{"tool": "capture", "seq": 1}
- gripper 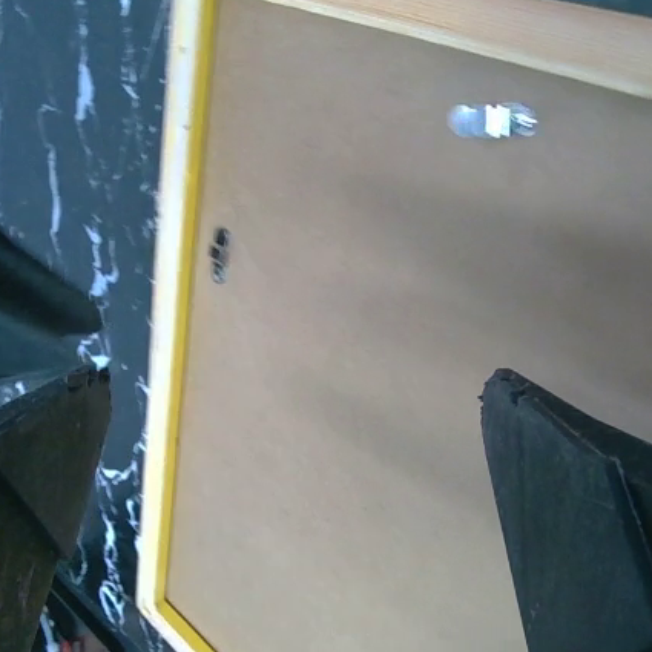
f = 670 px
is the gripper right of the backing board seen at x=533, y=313 no
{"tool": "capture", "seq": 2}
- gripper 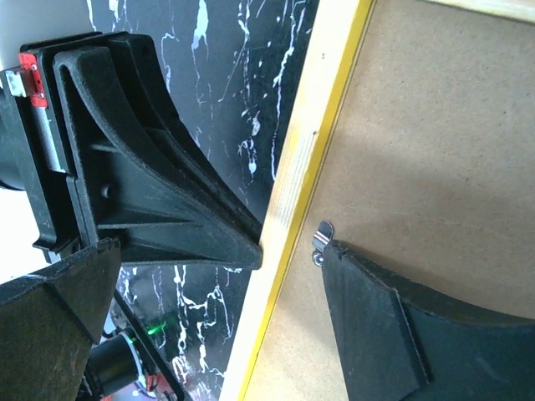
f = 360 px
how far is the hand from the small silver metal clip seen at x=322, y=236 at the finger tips around 4.4cm
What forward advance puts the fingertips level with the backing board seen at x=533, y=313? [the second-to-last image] around 3.0cm
